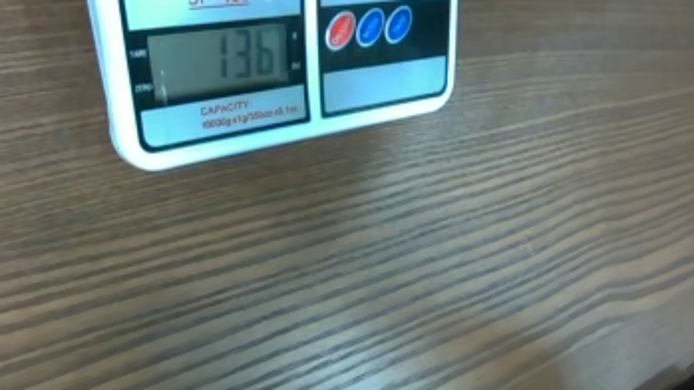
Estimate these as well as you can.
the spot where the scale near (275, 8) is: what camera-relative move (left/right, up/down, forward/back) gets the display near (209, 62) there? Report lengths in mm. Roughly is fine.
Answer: 21 mm right, 21 mm up and 7 mm forward.
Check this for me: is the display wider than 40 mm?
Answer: Nope.
